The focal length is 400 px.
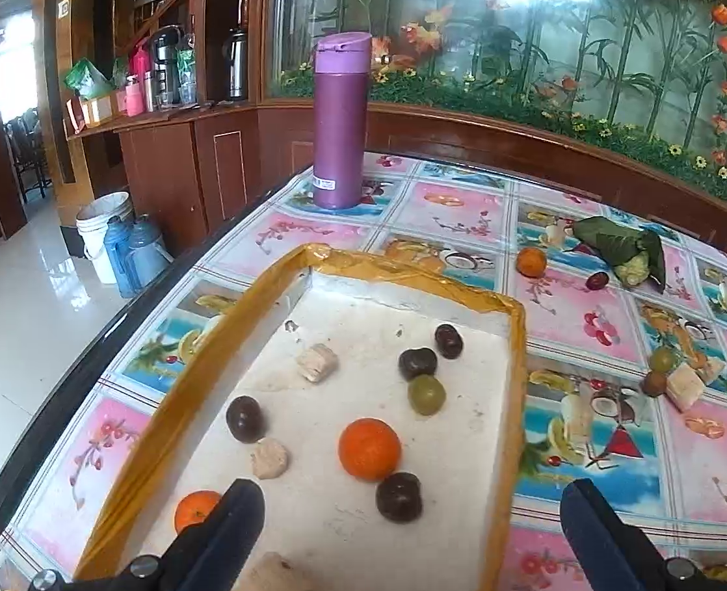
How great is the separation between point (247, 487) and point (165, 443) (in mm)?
131

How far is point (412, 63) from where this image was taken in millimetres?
1162

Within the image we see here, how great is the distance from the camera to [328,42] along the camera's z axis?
0.38 meters

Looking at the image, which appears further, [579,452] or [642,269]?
[642,269]

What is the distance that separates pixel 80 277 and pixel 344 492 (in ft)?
7.28

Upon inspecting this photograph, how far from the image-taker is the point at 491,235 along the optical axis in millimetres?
459

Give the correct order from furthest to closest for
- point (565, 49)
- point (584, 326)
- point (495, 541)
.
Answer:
point (565, 49) > point (584, 326) > point (495, 541)

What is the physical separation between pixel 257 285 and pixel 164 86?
165.9cm

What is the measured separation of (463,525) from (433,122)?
124.3 cm

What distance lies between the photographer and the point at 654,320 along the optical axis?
1.144ft

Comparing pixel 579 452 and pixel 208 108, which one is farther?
pixel 208 108

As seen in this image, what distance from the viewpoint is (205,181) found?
1404 millimetres

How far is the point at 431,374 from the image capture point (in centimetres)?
26.6

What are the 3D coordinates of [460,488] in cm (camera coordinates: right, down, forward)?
(5.5, 11.1, 20.6)

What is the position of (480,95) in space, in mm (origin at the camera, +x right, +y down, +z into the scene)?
(356, -678, 1168)

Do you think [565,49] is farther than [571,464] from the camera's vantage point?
Yes

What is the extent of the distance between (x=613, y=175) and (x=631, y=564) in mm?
1349

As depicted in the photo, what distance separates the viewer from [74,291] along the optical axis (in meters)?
1.69

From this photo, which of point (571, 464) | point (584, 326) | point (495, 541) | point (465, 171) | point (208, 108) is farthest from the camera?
point (208, 108)

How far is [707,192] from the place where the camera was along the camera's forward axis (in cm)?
98.5

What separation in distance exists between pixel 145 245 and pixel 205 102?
0.60 m

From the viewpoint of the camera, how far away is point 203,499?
17.2 cm

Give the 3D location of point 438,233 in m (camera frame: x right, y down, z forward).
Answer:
(0.084, -0.072, 0.452)
